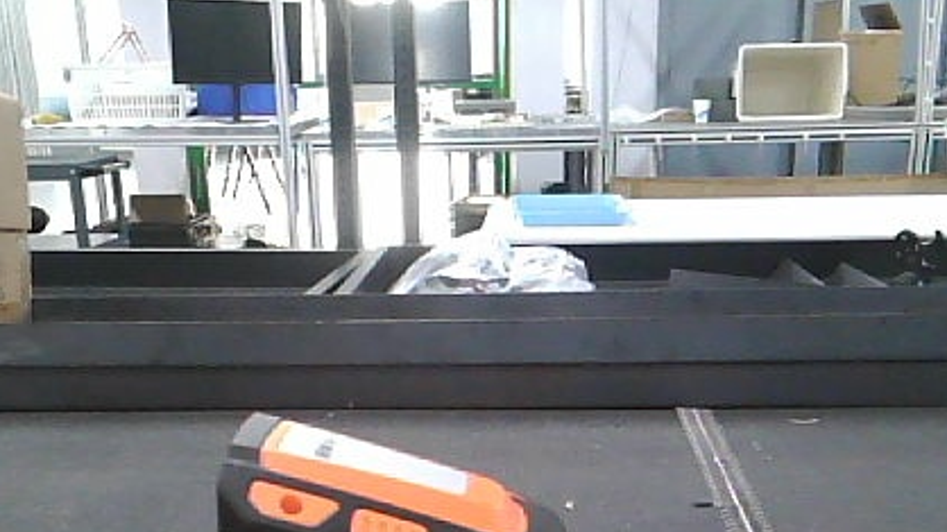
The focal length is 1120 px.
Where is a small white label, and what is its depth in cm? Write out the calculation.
Pixel: (302, 442)
Endpoints: (284, 436), (467, 481)
Span in pixels = √((467 − 284)² + (481 − 436)²) = 188 px
Physical span ≈ 5.4 cm
Distance = focal length × physical span ÷ span in pixels = 1120 × 5.4 ÷ 188 = 32.2 cm
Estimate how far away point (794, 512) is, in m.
0.715
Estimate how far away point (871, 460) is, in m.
0.798
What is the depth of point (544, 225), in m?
2.154
